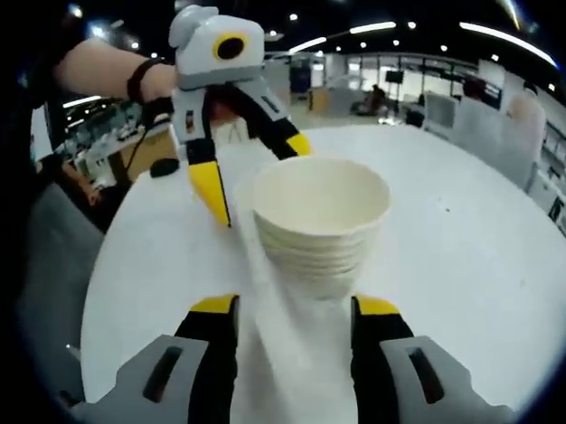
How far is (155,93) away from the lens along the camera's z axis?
0.468ft

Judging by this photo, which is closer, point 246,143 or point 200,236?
point 200,236

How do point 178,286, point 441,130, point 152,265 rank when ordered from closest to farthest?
1. point 178,286
2. point 152,265
3. point 441,130

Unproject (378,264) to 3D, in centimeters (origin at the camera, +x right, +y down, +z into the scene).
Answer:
(10.4, 5.8, 18.7)

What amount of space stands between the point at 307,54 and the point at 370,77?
2.008m

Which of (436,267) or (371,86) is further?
(371,86)

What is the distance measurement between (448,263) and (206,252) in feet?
0.996

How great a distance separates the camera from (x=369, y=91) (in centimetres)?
415.8

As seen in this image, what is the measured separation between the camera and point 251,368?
0.377ft

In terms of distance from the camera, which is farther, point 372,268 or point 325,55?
point 325,55

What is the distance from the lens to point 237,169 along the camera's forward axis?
1.315 ft

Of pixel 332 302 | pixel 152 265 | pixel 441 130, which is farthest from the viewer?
pixel 441 130

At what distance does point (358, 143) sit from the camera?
0.505 meters

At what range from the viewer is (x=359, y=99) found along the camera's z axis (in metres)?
4.243

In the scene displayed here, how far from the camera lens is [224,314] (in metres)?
0.080

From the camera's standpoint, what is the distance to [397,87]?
3629mm

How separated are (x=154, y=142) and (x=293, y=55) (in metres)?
5.282

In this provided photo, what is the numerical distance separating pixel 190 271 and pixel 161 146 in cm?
184.8

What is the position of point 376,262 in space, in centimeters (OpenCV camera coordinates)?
(10.3, 5.6, 18.9)

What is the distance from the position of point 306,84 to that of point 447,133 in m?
4.919

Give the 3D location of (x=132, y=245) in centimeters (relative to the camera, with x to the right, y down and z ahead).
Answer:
(-23.9, 5.2, 23.2)

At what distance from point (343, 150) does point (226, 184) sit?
0.973 ft

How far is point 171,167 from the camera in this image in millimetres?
429
